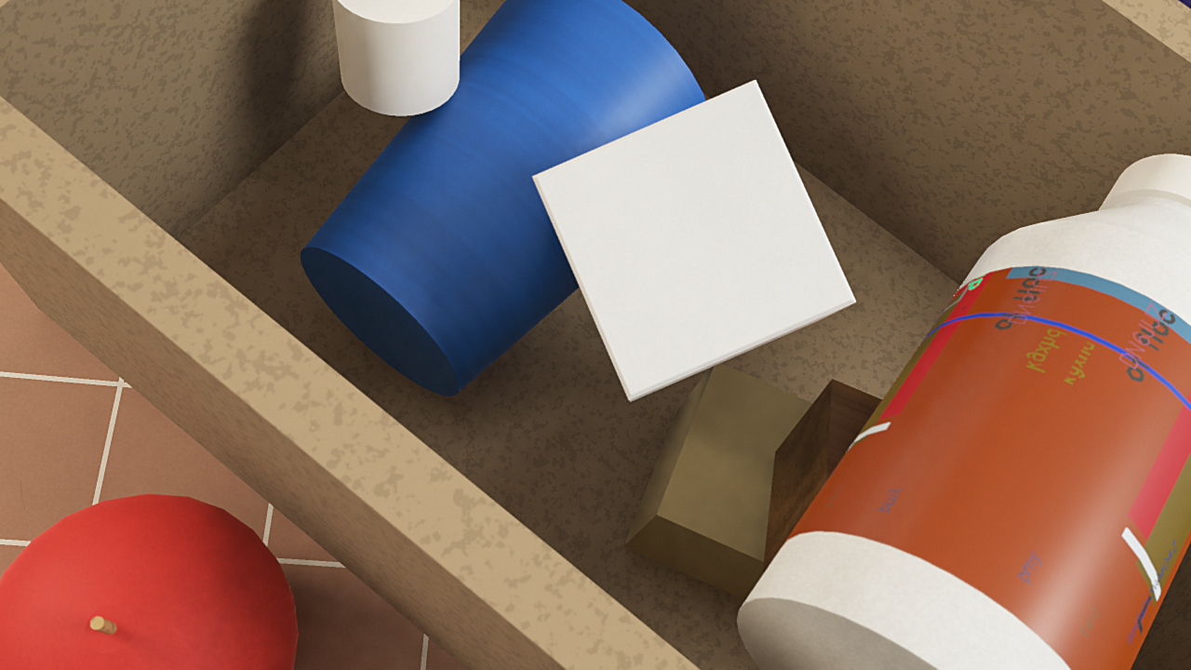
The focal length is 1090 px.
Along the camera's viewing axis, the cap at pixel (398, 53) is 0.25 m out.
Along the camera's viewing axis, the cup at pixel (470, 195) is 0.26 m out.
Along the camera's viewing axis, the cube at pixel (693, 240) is 0.21 m out.
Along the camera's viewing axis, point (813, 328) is 0.33 m out.
